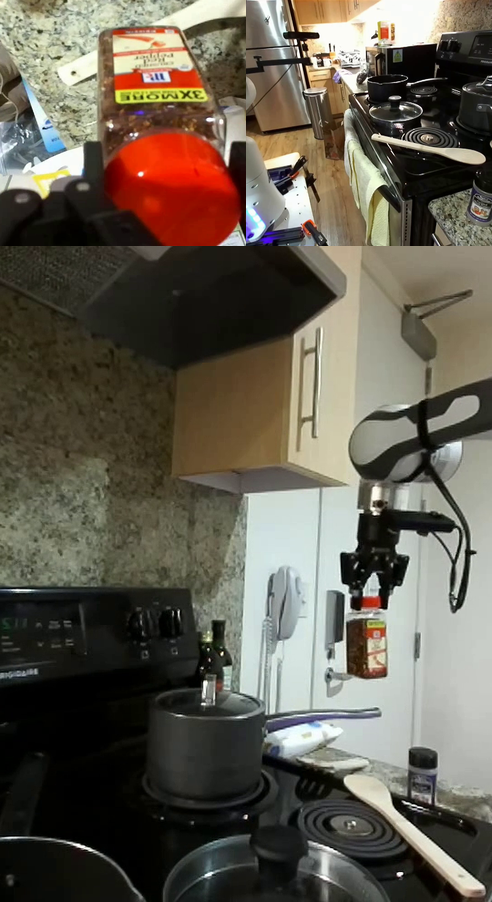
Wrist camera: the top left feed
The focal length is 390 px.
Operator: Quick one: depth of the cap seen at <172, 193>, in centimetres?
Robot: About 14.5 cm.
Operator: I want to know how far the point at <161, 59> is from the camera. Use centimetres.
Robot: Around 20.7 cm.
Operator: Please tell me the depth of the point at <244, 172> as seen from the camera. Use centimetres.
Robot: The point at <244, 172> sits about 15.4 cm away.
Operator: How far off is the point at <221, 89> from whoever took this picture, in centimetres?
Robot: I'd say 51.4 cm.
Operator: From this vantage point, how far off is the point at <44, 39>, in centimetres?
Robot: Around 47.5 cm.
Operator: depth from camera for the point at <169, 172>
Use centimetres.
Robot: Maybe 14.4 cm.
